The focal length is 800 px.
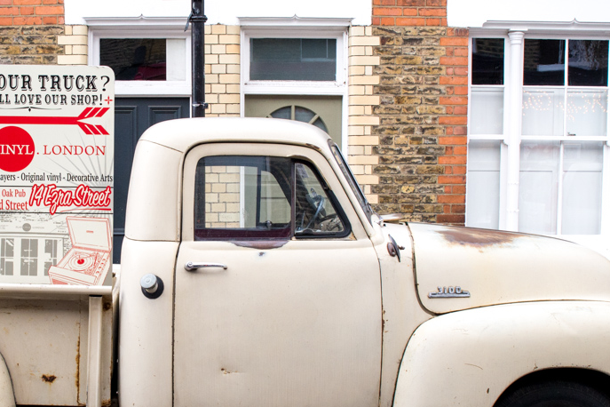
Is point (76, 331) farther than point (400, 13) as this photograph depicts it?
No

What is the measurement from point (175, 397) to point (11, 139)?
1.44m

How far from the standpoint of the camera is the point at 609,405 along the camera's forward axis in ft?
13.0

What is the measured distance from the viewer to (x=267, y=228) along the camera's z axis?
3818 mm

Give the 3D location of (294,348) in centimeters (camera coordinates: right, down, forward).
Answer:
(-5, 67, 370)

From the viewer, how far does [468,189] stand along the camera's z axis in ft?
25.8

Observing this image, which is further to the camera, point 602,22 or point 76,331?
point 602,22

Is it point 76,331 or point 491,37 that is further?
point 491,37

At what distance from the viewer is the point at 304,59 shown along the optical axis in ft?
24.9

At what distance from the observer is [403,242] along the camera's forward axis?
13.2ft

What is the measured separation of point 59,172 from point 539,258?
7.86 feet

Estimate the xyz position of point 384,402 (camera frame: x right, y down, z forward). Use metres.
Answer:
(0.36, 0.93, 3.79)

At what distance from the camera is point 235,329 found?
3651mm

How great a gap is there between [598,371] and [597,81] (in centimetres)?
477

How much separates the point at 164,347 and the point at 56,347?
506 millimetres

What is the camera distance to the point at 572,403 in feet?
12.9

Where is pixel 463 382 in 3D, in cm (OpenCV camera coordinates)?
(71, 81, 374)

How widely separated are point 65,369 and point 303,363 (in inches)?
43.4

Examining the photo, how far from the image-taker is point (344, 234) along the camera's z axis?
3.86 m

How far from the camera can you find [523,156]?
7.97 metres

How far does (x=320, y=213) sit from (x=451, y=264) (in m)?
0.68
